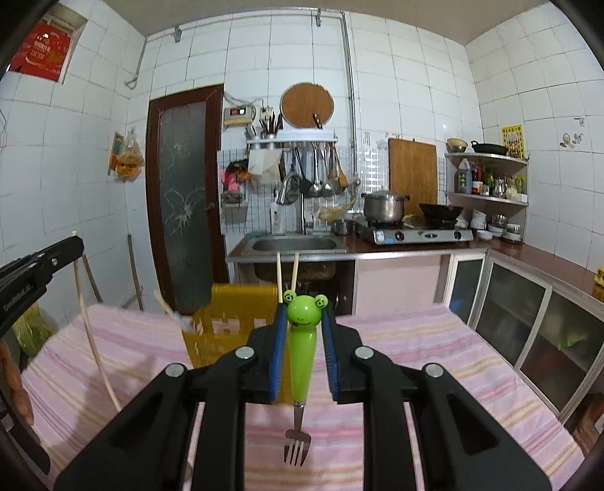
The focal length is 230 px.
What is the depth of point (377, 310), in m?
1.20
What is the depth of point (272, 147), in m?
1.37
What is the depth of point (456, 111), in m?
1.43
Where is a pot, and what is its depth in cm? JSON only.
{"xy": [382, 205], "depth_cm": 119.4}
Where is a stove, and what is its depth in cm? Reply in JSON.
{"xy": [380, 234], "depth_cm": 112.6}
